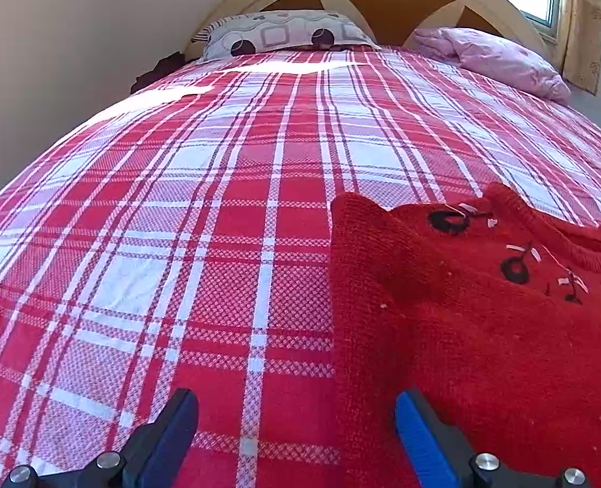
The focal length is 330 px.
What is the distance between the camera and point (564, 433)?
=> 9.2 cm.
The bedspread near (129, 285) or the pink pillow near (496, 55): which one is farther away from the camera?
=> The pink pillow.
what depth is the patterned pillow near (281, 33) at
=> 96.0 cm.
Looking at this photo, what's the depth of the sweater near (535, 354)?
=> 12.5 cm.
which one is more distant point (555, 406) or point (221, 24)
=> Point (221, 24).
